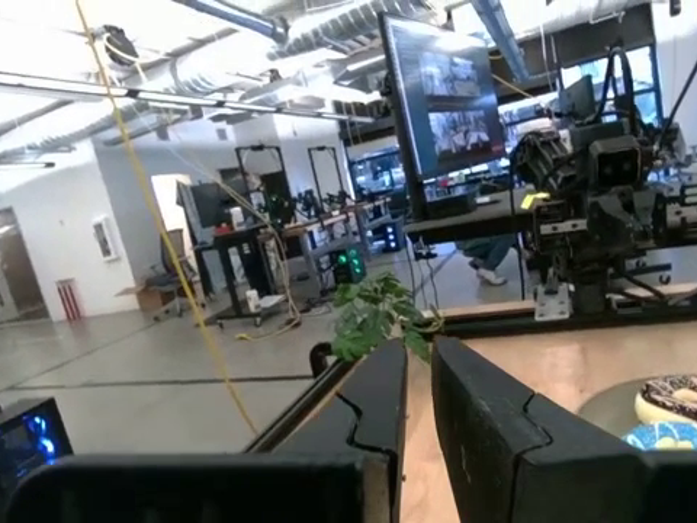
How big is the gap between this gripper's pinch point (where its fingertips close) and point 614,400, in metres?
0.443

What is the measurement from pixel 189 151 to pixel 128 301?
200.1cm

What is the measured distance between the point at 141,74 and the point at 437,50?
174.15 inches

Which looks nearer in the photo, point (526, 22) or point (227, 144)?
point (526, 22)

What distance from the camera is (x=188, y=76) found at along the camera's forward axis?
5056 millimetres

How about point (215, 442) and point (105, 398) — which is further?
point (105, 398)

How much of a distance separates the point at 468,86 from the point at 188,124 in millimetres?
4759

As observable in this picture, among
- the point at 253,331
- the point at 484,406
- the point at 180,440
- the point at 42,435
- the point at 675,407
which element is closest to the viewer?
the point at 484,406

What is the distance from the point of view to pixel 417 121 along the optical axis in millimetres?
1283

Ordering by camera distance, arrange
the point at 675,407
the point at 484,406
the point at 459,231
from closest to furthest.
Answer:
1. the point at 484,406
2. the point at 675,407
3. the point at 459,231

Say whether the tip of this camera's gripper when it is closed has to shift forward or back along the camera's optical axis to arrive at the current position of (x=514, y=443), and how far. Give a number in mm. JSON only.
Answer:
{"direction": "back", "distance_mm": 50}

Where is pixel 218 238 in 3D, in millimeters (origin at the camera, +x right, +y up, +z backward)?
(-1294, 224, -4770)

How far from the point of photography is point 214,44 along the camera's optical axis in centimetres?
496.1

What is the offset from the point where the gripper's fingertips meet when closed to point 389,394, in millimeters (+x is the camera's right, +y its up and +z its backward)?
(-8, -1, 34)

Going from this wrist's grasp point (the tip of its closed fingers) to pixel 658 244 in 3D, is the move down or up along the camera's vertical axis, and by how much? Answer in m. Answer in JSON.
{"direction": "up", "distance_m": 0.038}

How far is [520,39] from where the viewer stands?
201.51 inches

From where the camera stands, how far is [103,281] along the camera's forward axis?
5.932 m

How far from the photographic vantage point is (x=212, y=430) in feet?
8.621

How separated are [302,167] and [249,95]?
1.042 m

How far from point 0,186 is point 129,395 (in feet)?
12.943

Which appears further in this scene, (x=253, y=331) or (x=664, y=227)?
(x=253, y=331)

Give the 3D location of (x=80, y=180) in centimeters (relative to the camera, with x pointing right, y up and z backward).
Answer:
(-322.1, 97.0, -578.5)

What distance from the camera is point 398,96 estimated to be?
124.2 centimetres

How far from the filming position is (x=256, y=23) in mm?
4161

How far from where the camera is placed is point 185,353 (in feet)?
13.379

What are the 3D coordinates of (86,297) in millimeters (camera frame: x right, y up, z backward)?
(-3251, -444, -5956)

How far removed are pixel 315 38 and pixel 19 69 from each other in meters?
2.744
